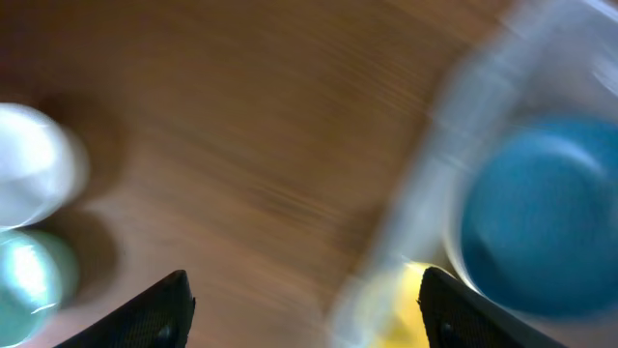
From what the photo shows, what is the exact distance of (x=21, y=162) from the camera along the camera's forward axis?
0.339 meters

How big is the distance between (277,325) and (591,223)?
36.9cm

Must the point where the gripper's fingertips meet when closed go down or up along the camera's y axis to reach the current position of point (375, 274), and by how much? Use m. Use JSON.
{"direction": "down", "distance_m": 0.084}

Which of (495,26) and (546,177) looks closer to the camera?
(546,177)

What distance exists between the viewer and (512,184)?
34.9 centimetres

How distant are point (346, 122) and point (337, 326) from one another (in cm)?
24.1

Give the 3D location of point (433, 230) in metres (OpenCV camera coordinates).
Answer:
(0.146, 0.066, 0.371)

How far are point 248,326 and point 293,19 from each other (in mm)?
357

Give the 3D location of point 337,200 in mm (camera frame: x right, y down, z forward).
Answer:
(31, 30, 365)

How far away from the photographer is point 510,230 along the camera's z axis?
353 millimetres

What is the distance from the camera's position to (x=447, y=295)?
0.260ft

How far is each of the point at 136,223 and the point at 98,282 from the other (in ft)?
0.267

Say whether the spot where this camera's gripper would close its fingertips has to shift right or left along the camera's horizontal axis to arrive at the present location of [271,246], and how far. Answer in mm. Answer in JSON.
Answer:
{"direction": "left", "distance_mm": 44}

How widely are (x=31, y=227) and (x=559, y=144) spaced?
1.961ft

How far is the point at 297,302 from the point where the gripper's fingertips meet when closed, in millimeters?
296

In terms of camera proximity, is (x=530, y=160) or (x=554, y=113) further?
(x=554, y=113)

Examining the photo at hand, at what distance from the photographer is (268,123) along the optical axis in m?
0.357

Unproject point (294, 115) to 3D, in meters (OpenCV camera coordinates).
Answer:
(-0.019, -0.068, 0.358)

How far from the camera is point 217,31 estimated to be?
0.350 meters

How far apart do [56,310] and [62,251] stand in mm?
73

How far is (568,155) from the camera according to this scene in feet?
1.126

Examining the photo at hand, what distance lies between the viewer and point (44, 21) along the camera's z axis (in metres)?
0.340

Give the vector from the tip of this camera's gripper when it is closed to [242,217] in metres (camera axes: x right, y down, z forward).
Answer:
(-0.077, 0.014, 0.265)

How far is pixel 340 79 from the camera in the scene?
14.16 inches
